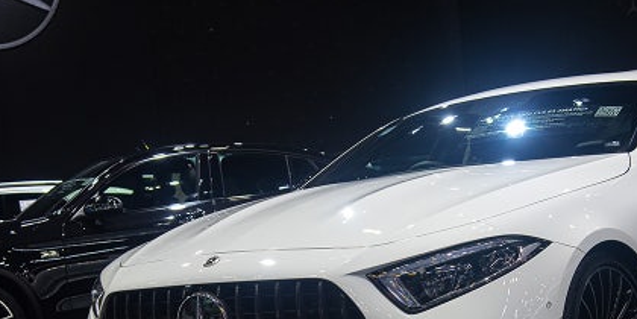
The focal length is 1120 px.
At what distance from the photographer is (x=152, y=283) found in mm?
4013

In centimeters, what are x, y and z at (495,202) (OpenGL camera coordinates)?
(61, -15, -390)

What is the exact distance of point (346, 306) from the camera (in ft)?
11.8

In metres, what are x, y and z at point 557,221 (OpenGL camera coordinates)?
(0.81, -0.21, -3.86)

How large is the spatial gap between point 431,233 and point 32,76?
523 inches

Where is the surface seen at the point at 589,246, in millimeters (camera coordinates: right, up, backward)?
(925, -298, -3883)

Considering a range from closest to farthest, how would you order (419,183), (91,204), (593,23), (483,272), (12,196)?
1. (483,272)
2. (419,183)
3. (91,204)
4. (12,196)
5. (593,23)

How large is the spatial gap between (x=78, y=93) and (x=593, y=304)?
1335 centimetres

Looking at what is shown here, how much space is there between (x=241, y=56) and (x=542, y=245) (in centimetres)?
1436

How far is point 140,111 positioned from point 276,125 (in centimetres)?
231

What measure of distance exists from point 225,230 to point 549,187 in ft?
4.04

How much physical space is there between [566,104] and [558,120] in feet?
0.53

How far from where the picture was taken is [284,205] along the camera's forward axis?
458cm

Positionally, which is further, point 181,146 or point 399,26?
point 399,26

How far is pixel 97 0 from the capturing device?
651 inches

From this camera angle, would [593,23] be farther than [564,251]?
Yes

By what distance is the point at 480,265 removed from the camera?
3.60 metres

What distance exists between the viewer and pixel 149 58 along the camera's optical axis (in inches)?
669

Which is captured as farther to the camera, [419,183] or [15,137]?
[15,137]

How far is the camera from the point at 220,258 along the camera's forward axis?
395 centimetres

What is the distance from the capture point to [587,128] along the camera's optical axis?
497 cm

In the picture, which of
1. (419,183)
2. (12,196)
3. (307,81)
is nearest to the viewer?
(419,183)

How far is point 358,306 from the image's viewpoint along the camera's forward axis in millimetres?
3547
